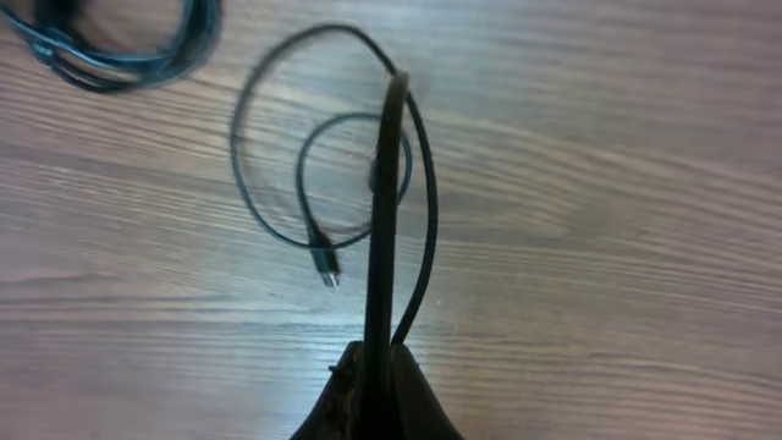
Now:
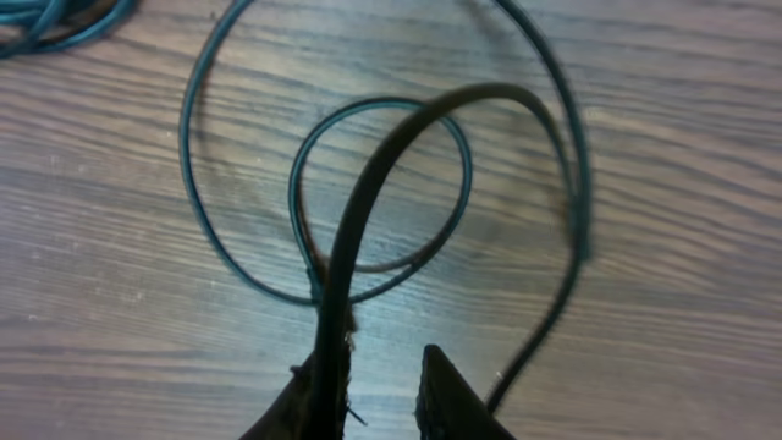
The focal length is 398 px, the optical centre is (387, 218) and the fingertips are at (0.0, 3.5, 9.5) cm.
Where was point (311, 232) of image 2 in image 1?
[309, 202]
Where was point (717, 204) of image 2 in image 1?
[563, 178]
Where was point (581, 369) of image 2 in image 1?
[493, 296]
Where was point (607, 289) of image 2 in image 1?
[505, 236]
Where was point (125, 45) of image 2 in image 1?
[194, 83]
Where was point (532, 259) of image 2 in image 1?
[454, 217]
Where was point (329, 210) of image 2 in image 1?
[321, 187]
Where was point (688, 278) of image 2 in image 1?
[552, 227]
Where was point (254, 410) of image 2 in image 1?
[264, 341]
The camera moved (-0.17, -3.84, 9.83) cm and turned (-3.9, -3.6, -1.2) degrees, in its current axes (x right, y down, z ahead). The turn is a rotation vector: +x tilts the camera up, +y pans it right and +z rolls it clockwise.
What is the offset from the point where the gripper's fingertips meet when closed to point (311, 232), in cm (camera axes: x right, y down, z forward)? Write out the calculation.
In image 1: (309, 202)
Lens distortion: small
With the camera's turn undone = (309, 202) rotated by (3.9, 3.6, 1.2) degrees = (335, 174)
Parallax in y = 174 - 232 = -58 px
Pixels from centre = 174 - 218 = -44 px
Depth = (focal length * move down - pixels from centre * move ahead) / parallax = (398 * (-3.84) - (-44) * 9.83) / (-58) = (-1528.32 - (-432.52)) / (-58) = -1095.8 / (-58) = 18.9 cm
Right of the camera = (x - centre x) * depth / focal length = (311 - 387) * 18.9 / 398 = -3.6 cm
Down from the camera = (y - centre y) * depth / focal length = (232 - 218) * 18.9 / 398 = 0.7 cm
From the fingertips = (right, down, depth) - fingertips = (-3.6, 0.7, 18.9) - (0.0, 3.5, 9.5) = (-3.6, -2.8, 9.4) cm
Between the fingers? no
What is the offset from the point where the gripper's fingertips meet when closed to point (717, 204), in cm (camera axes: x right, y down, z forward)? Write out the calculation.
In image 1: (563, 178)
Lens distortion: small
With the camera's turn undone = (563, 178) rotated by (3.9, 3.6, 1.2) degrees = (597, 153)
Parallax in x = 597 - 717 = -120 px
Pixels from centre = 597 - 387 = 210 px
Depth = (focal length * move right - pixels from centre * move ahead) / parallax = (398 * (-0.17) - 210 * 9.83) / (-120) = (-67.66 - 2064.3) / (-120) = -2131.96 / (-120) = 17.8 cm
Right of the camera ~ 15.0 cm
Down from the camera ~ -0.6 cm
From the fingertips = (right, down, depth) - fingertips = (15.0, -0.6, 17.8) - (0.0, 3.5, 9.5) = (15.0, -4.1, 8.3) cm
Between the fingers? no
